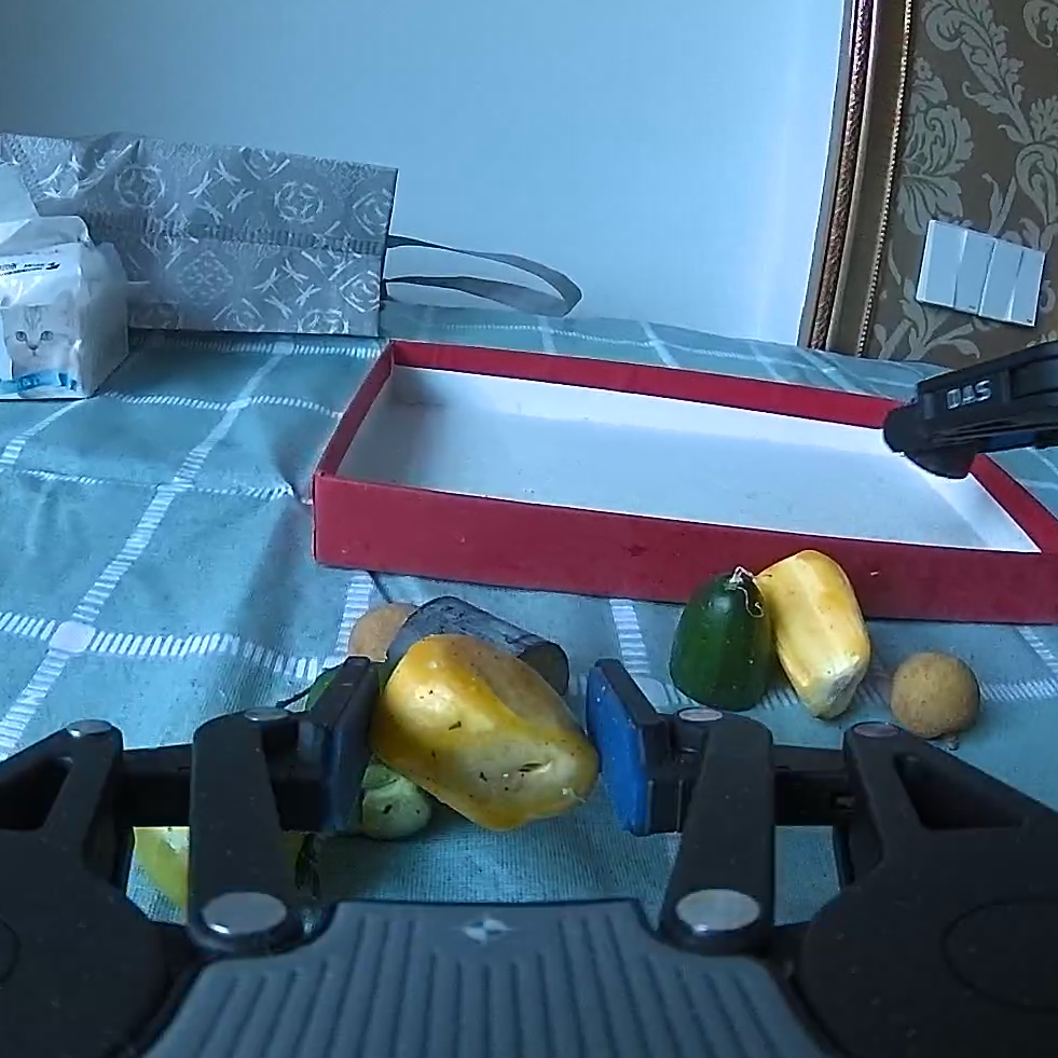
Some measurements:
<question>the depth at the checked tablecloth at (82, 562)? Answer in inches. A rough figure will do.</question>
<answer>Its depth is about 10 in.</answer>
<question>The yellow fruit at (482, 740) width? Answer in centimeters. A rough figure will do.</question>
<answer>I'd say 4 cm.</answer>
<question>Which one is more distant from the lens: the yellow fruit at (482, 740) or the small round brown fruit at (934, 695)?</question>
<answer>That would be the small round brown fruit.</answer>
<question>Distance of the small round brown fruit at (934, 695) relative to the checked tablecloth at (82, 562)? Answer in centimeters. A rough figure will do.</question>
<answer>They're about 28 cm apart.</answer>
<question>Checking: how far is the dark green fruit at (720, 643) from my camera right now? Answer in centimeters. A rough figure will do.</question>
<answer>Depth: 22 cm.</answer>
